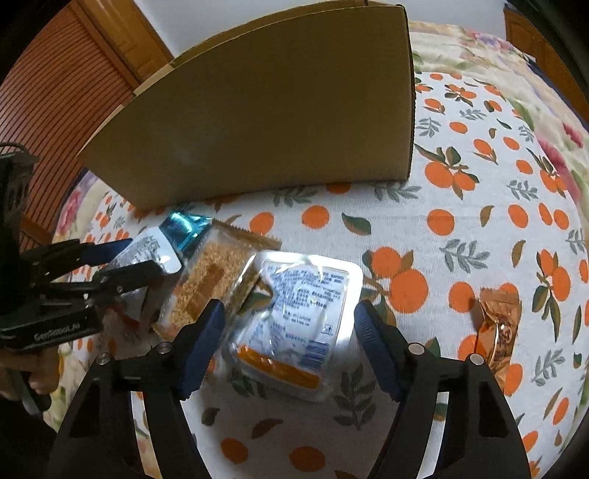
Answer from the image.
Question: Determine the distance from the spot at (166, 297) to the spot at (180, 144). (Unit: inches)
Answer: My estimate is 5.0 in.

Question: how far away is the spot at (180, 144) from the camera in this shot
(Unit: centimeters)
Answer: That's 14.1 cm.

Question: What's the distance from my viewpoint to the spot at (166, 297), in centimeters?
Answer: About 17.5 cm from the camera.

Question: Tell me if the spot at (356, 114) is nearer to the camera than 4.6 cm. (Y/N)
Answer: N

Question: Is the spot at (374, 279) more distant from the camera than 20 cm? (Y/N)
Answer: N

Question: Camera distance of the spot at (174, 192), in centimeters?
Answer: Estimated at 20.5 cm.

